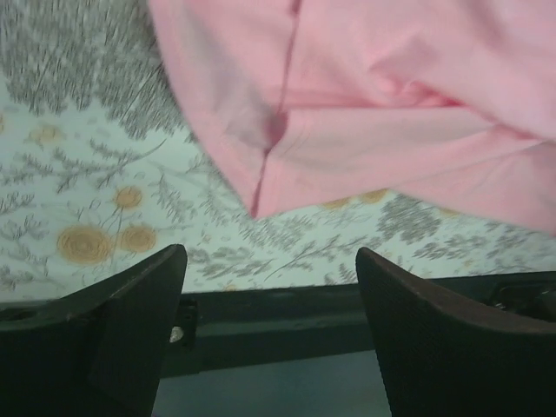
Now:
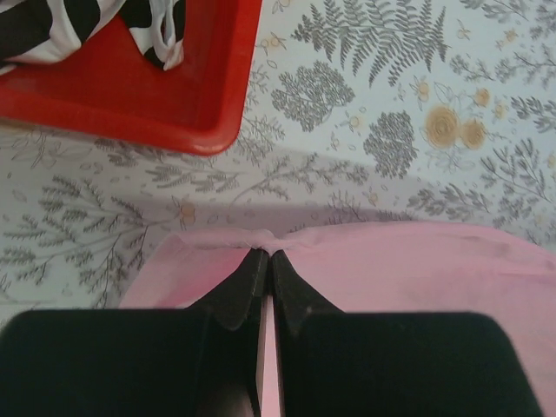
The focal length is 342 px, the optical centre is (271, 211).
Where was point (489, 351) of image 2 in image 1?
on the gripper
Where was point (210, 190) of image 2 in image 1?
out of view
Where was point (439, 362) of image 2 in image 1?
on the gripper
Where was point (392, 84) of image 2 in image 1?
out of view
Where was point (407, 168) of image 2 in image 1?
out of view
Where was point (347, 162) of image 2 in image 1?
out of view
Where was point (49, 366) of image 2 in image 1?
on the gripper
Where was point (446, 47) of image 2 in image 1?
out of view
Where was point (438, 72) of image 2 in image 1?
out of view
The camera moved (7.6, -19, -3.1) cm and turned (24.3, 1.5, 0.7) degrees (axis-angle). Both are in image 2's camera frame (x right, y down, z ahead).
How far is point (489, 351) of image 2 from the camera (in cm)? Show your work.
In image 1: it moves with the camera, so can't triangulate
Depth ≈ 3.1 cm
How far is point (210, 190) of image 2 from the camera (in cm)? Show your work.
In image 1: out of view, so can't triangulate
Depth ≈ 27.3 cm
